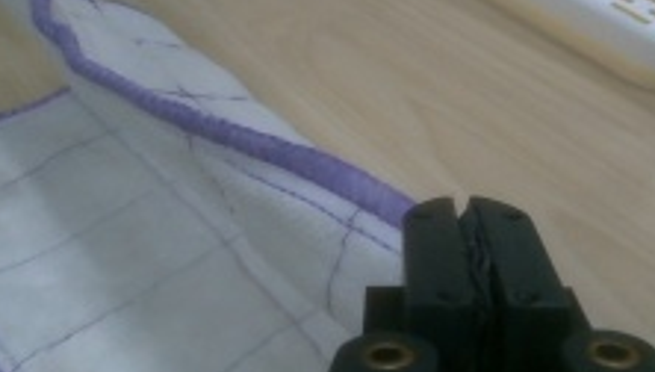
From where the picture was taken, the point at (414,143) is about 27.4 centimeters away.
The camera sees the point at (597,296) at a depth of 21.7 centimeters.
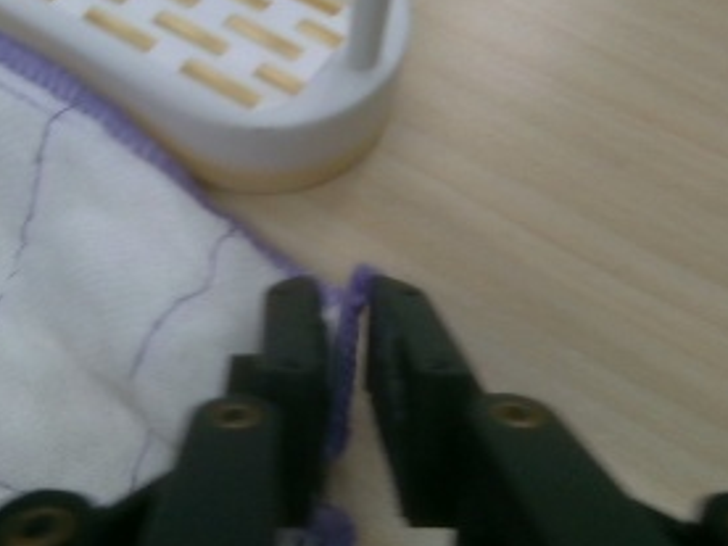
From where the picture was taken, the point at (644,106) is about 16.4 centimeters away.
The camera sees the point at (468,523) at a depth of 7.2 centimeters.
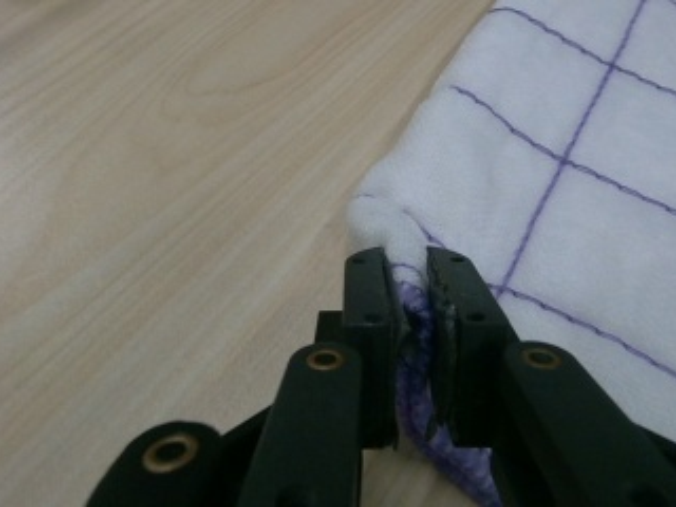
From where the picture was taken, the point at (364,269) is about 9.0 centimeters away.
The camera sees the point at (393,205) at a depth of 10.5 centimeters.
